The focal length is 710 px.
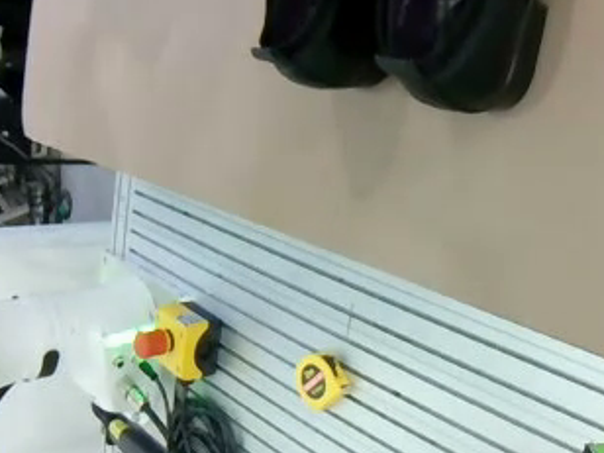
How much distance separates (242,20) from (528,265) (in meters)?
0.354

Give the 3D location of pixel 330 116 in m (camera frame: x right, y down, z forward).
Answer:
(0.022, -0.087, 0.561)

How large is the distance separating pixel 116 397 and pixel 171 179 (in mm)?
419

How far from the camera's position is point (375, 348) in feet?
2.367

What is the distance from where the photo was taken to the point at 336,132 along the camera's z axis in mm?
557

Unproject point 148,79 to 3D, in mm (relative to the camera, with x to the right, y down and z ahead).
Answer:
(-170, -161, 759)

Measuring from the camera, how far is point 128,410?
3.391 feet

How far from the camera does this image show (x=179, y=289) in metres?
0.987

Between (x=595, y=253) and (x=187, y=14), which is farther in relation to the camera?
(x=187, y=14)

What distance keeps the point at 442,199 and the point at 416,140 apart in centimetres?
4.7

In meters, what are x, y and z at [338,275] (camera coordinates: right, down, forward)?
(0.038, 0.052, 0.757)

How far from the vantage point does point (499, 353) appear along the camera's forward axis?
2.007 ft

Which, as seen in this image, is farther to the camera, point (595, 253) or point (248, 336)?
point (248, 336)

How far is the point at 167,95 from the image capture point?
0.730 meters

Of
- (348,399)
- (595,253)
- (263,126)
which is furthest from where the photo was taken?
(348,399)

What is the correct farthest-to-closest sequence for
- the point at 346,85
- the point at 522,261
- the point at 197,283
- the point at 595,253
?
the point at 197,283
the point at 346,85
the point at 522,261
the point at 595,253

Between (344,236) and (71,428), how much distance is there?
1915mm

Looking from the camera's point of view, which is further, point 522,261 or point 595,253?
point 522,261

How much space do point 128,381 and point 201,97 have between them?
0.475m

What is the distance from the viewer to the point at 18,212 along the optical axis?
11.376 feet

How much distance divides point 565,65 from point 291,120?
251 millimetres

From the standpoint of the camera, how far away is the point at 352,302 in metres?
0.743

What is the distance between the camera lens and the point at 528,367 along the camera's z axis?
0.590 m
